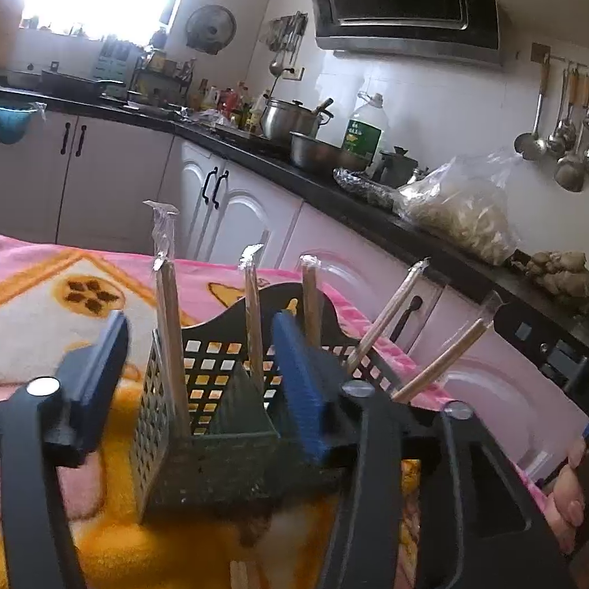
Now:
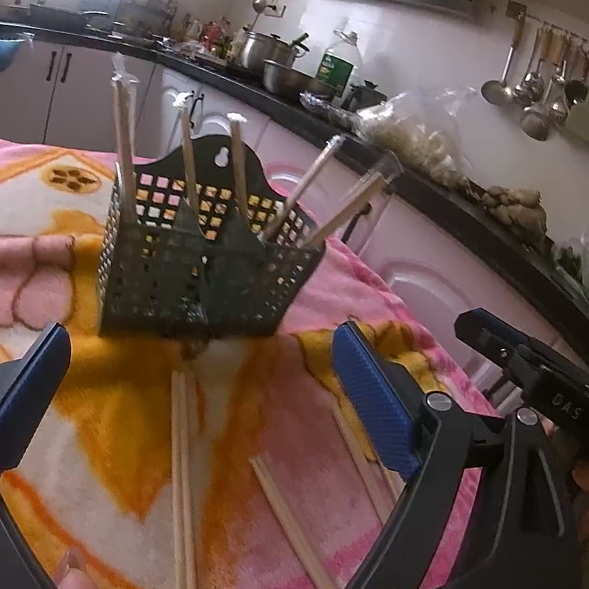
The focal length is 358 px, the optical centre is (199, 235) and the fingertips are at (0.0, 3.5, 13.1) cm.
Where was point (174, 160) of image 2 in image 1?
[231, 320]
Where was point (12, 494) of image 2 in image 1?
out of view
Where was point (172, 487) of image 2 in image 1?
out of view
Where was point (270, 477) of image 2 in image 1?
out of view
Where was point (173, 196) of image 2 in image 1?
[227, 361]
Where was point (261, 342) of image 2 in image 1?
[327, 504]
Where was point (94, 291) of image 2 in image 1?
[129, 464]
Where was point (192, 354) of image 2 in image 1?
[253, 539]
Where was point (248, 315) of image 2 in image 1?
[314, 481]
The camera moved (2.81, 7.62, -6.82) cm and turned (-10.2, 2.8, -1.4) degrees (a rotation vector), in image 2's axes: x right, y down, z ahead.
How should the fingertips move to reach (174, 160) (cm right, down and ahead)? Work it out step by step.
Match in image 1: (231, 320)
Lens distortion: small
Without the rotation = (231, 320) rotated by (10.2, -2.8, 1.4) degrees = (212, 255)
Disparity in y = 255 - 160 = 95 px
Pixels from centre = 255 - 235 = 20 px
Depth = (focal length * move down - pixels from centre * move ahead) / disparity = (358 * 7.62 - 20 * (-6.82)) / 95 = (2727.96 - (-136.4)) / 95 = 2864.36 / 95 = 30.2 cm
Right of the camera = (x - centre x) * depth / focal length = (174 - 199) * 30.2 / 358 = -2.1 cm
Down from the camera = (y - centre y) * depth / focal length = (160 - 235) * 30.2 / 358 = -6.3 cm
Offset = (right, down, depth) - fingertips = (-2.1, -6.3, 30.2) - (0.0, 3.5, 13.1) = (-2.1, -9.8, 17.1) cm
Is that point where the fingertips would close? no
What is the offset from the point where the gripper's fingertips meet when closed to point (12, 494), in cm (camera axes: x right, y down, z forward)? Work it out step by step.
Match in image 1: out of view, so can't triangulate
Estimated depth: about 14.3 cm
Right of the camera: about -10.7 cm
Down from the camera: about 14.9 cm
Offset = (right, down, depth) - fingertips = (-10.7, 14.9, 14.3) - (0.0, 3.5, 13.1) = (-10.7, 11.4, 1.2) cm
Is that point where the fingertips would close? no
